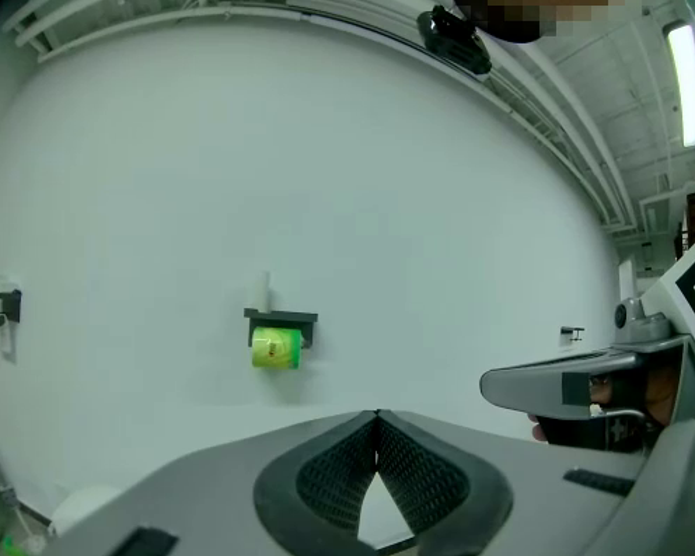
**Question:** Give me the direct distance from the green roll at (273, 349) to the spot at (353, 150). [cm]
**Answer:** 67.0 centimeters.

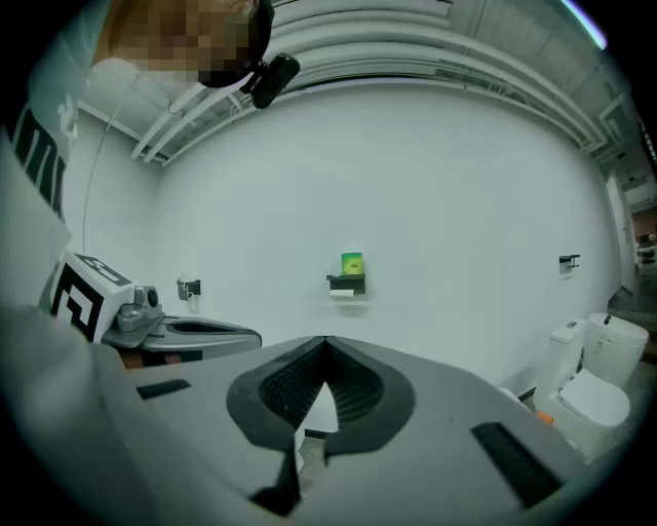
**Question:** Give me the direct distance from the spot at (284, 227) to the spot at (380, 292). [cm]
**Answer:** 61.6 centimeters.

